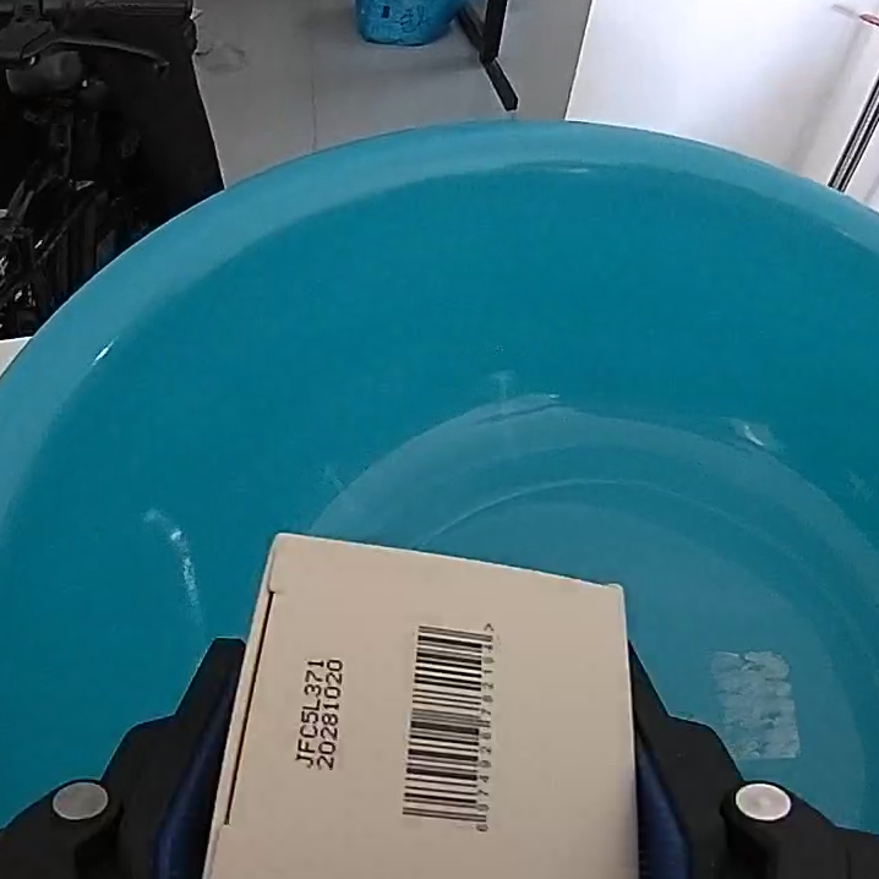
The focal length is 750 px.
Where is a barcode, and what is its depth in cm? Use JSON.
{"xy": [446, 775], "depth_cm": 8.7}
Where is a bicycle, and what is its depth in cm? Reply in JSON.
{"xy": [86, 134], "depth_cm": 92.0}
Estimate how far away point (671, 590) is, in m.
0.239
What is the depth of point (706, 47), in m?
1.275
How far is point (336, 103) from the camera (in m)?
2.118
